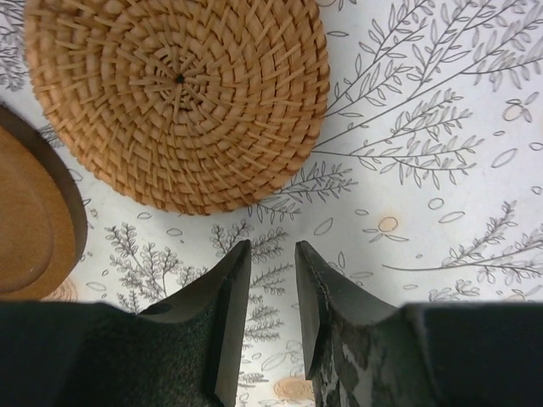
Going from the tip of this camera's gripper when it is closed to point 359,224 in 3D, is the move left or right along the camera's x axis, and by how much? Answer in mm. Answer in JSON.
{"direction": "right", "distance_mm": 39}

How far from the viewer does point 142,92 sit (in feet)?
0.39

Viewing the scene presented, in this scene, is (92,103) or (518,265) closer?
(92,103)

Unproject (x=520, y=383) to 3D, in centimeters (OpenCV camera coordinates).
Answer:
(2.2, 1.5, 2.9)

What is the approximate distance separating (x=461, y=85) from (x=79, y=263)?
186 millimetres

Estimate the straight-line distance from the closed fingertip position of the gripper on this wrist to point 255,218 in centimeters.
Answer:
1.6

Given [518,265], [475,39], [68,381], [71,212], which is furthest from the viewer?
[518,265]

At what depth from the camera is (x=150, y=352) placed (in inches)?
1.64

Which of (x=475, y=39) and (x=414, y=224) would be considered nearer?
(x=475, y=39)

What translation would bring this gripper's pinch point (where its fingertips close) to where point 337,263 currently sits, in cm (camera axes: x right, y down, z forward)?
(3.1, 0.9, 1.3)

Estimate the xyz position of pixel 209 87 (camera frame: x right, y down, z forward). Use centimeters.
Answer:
(-2.3, -4.3, 11.9)

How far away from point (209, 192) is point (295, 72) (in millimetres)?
59

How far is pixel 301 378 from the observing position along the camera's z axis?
8.14 inches

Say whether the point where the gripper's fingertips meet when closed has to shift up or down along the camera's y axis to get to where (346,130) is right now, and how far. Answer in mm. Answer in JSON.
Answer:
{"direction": "up", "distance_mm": 49}

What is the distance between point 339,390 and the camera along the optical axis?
0.07m

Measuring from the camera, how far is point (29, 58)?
11.3 centimetres

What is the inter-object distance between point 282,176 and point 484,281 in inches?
4.75

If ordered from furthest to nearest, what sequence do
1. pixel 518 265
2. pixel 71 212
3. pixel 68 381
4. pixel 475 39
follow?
pixel 518 265, pixel 71 212, pixel 475 39, pixel 68 381

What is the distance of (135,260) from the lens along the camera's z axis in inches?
6.39

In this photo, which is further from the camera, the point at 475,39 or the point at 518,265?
the point at 518,265

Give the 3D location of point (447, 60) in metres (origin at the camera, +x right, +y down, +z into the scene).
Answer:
(0.062, -0.053, 0.119)

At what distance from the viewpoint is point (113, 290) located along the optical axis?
0.563 feet

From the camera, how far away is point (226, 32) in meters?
0.11

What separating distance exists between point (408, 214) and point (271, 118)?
7.6cm

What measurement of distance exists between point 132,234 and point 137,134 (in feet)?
0.17

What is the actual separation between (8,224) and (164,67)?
0.329 feet

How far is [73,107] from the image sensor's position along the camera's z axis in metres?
0.12
